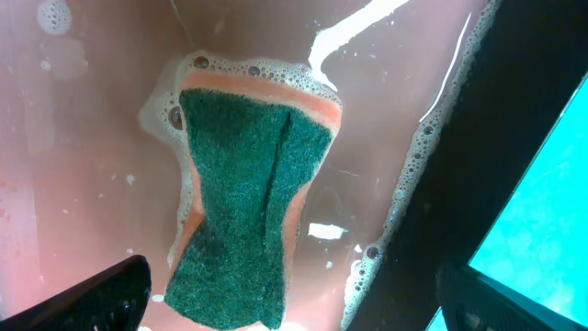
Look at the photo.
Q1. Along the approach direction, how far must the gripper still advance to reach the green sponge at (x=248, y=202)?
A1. 8 mm

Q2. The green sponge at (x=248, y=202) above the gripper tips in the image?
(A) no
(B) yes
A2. (B)

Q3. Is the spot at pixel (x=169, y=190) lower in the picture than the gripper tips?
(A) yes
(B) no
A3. (B)

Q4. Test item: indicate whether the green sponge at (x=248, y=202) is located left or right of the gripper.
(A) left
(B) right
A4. (A)

